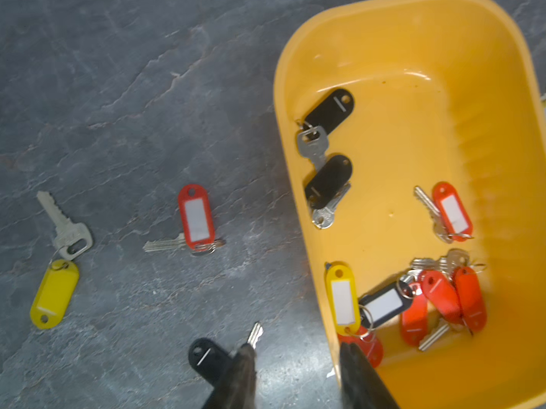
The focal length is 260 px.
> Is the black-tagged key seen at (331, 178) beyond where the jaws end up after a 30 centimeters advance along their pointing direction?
No
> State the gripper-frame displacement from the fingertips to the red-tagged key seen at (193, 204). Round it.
Left 8 centimeters, up 0 centimeters, forward 12 centimeters
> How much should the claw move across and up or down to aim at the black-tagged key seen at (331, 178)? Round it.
Right 3 centimeters, up 2 centimeters
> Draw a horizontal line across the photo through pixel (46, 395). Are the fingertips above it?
Yes
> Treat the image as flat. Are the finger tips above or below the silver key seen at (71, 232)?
Below
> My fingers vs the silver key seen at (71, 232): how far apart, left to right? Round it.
Left 17 centimeters
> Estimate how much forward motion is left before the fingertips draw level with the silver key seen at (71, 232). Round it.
10 centimeters
